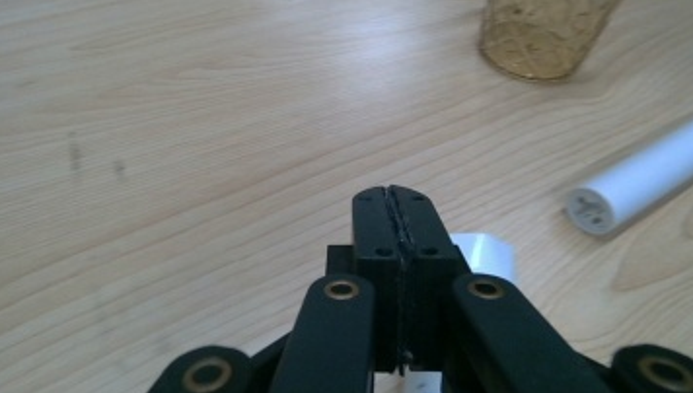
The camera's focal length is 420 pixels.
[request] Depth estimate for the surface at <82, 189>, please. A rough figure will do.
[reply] roughly 21 centimeters
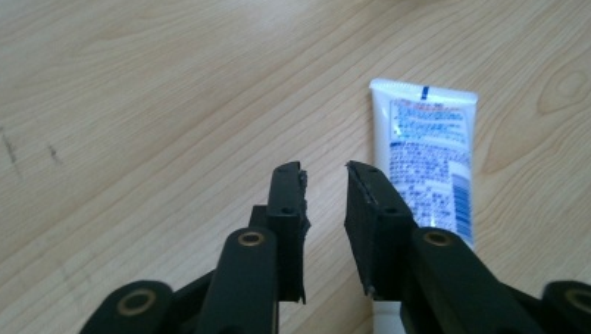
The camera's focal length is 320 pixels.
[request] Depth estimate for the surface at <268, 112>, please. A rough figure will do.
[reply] roughly 20 centimeters
